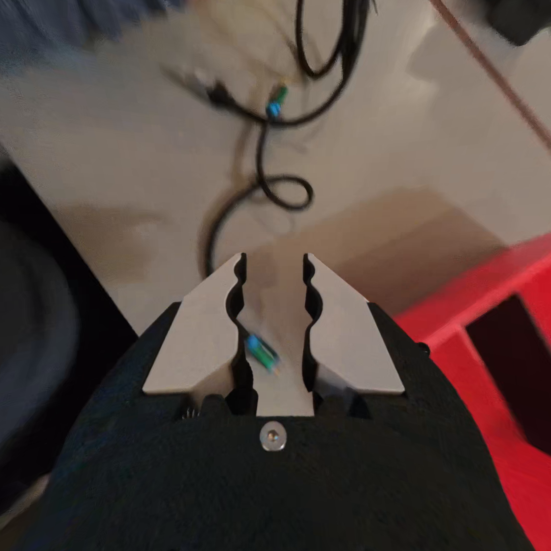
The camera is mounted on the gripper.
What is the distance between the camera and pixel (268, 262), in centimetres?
24.5

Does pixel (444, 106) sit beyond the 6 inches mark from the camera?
Yes.

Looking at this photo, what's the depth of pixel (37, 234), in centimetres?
31.3

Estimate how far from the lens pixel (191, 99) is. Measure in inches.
10.2

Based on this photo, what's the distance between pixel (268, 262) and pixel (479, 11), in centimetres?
52.5

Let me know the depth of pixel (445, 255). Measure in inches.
11.0

